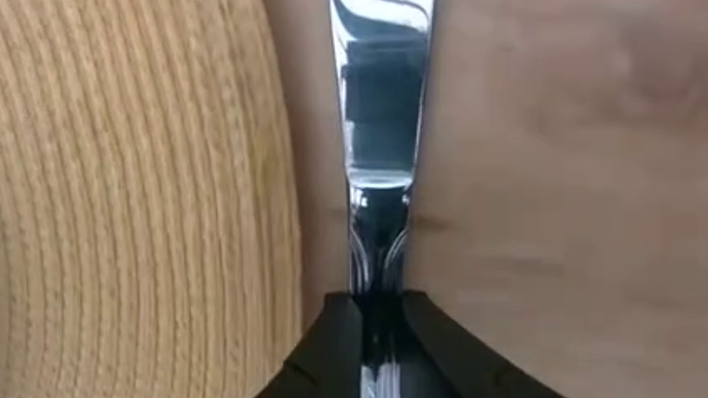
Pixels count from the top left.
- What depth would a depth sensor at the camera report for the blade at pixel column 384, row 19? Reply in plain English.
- The image puts the blade at pixel column 384, row 19 at a depth of 9.0 cm.
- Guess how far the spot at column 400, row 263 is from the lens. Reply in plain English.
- The spot at column 400, row 263 lies at roughly 9.7 cm from the camera.
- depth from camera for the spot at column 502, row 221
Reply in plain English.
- The depth of the spot at column 502, row 221 is 9.2 cm.
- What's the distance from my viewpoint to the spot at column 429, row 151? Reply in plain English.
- From the lens, the spot at column 429, row 151 is about 9.3 cm away.
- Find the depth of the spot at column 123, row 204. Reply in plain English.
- The camera is separated from the spot at column 123, row 204 by 9.8 cm.
